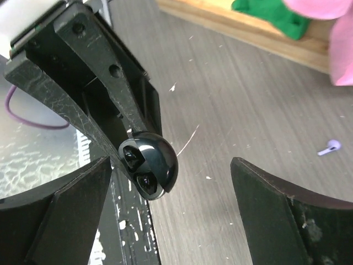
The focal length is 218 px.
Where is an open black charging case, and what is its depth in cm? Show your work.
Pixel: (155, 157)
Opposite edges: (132, 137), (170, 189)
Size in the image = sqrt((170 - 132)^2 + (189 - 137)^2) = 64 px
Real size ≈ 4.3 cm
Depth = focal length * real size / size in the image = 218 * 4.3 / 64 = 14.6 cm
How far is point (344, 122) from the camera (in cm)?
33.0
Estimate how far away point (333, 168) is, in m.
0.319
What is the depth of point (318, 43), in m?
0.321
